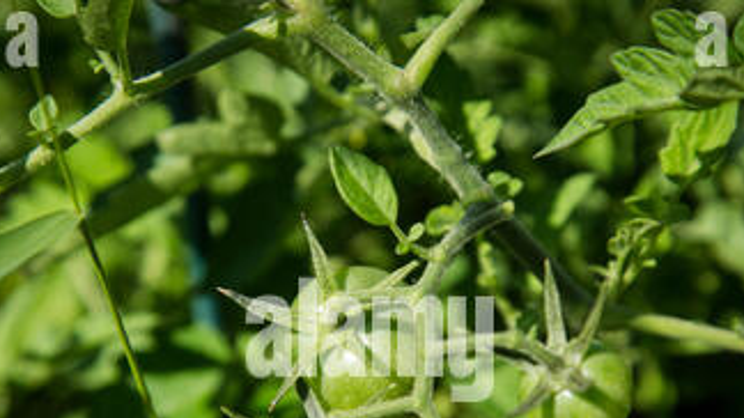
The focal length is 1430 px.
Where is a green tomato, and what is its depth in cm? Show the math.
Pixel: (354, 354)
Endpoints: (354, 267), (359, 405)
Size in the image = sqrt((359 - 354)^2 + (405 - 267)^2) = 138 px
Actual size: about 2.3 cm
Depth = focal length * actual size / size in the image = 1430 * 2.3 / 138 = 23.8 cm
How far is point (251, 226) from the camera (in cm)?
34.5
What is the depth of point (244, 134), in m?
0.321
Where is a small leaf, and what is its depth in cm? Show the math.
Pixel: (607, 113)
Endpoints: (536, 155), (676, 95)
Size in the image = sqrt((676 - 536)^2 + (155 - 95)^2) = 152 px
Actual size: about 2.6 cm
Depth = focal length * actual size / size in the image = 1430 * 2.6 / 152 = 24.5 cm
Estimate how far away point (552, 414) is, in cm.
24.6
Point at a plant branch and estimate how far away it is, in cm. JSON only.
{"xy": [731, 341], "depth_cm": 28.9}
